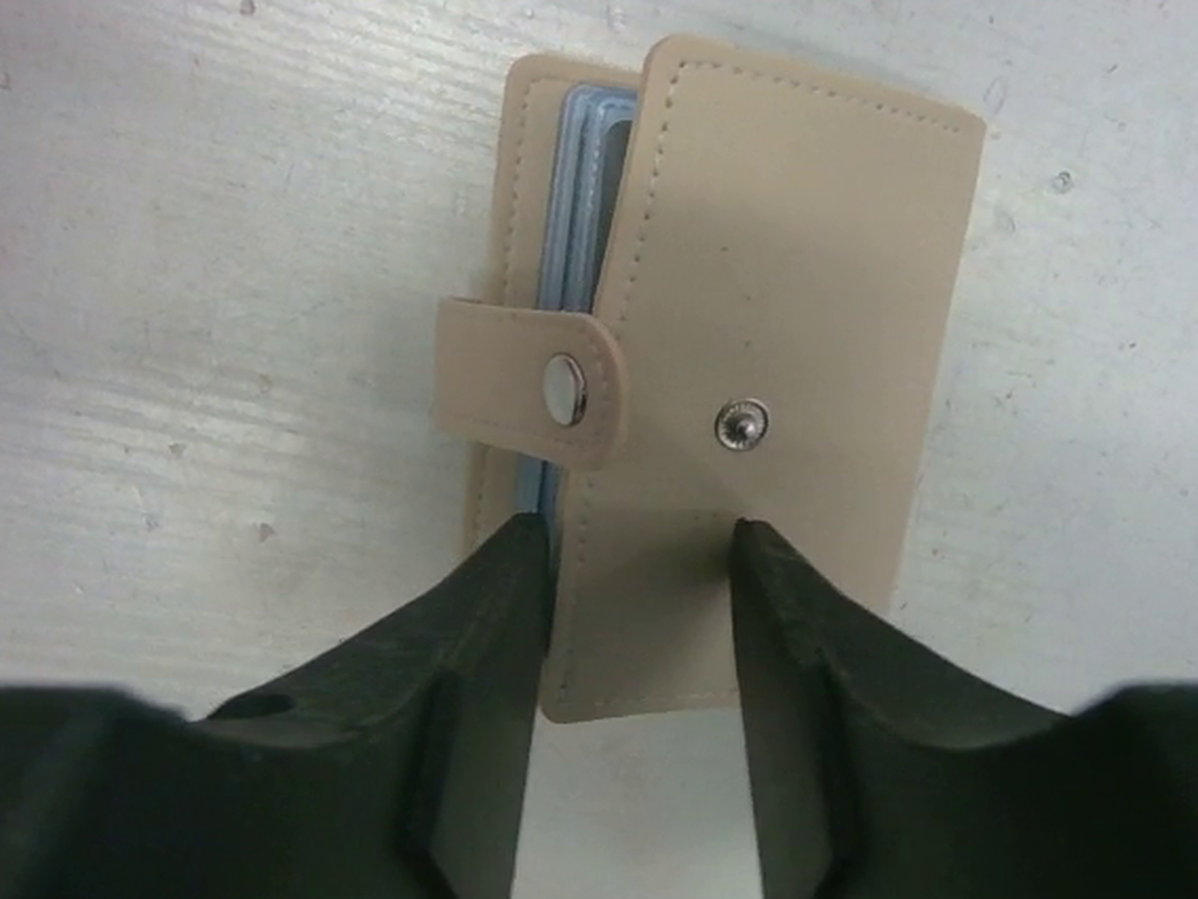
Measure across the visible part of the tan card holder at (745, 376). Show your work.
Actual size: about 10.0 cm
Edges: (615, 714), (745, 52)
Size in pixels = sqrt((745 - 615)^2 + (714 - 52)^2) = 675 px
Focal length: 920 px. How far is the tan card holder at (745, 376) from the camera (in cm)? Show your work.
Distance = focal length * actual size / size in pixels = 920 * 10.0 / 675 = 13.6 cm
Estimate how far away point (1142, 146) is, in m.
0.174
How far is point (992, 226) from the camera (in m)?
0.173
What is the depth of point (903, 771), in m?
0.052
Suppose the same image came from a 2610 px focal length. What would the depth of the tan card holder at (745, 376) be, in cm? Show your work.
Distance = focal length * actual size / size in pixels = 2610 * 10.0 / 675 = 38.7 cm
